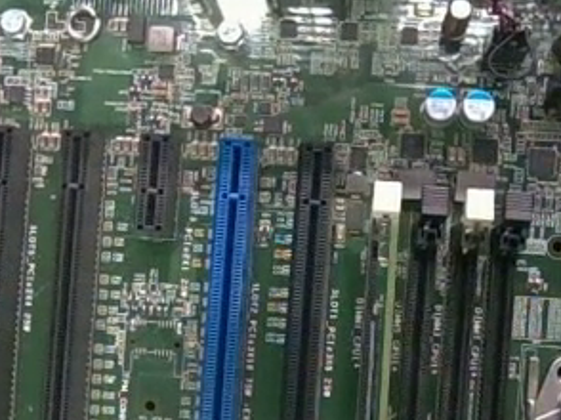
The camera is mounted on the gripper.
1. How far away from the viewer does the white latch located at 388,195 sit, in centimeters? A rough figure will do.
18cm.
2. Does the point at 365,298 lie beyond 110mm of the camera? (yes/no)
Yes.
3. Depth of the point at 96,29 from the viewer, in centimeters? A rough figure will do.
21cm.
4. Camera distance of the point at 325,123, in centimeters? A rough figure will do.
20cm.
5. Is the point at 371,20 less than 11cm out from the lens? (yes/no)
No.
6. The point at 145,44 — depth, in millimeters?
208mm.
